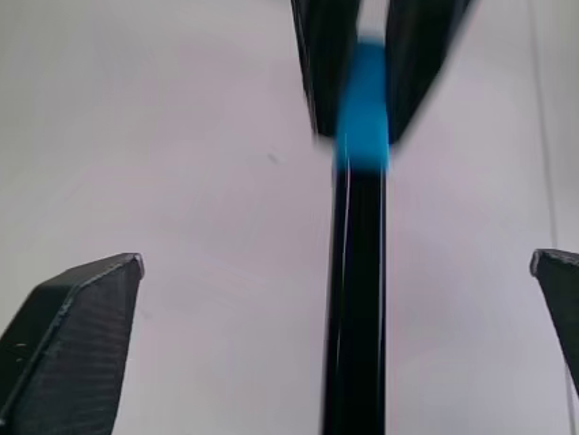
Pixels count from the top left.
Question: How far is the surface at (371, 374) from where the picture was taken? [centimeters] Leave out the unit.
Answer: 8.5

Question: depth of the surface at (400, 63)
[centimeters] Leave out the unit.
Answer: 10.5

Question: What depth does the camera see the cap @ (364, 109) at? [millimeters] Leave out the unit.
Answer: 108

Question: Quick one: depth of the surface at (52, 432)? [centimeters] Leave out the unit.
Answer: 6.2

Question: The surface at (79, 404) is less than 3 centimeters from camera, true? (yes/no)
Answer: No

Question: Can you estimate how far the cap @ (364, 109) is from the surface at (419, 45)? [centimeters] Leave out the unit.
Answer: 1.5

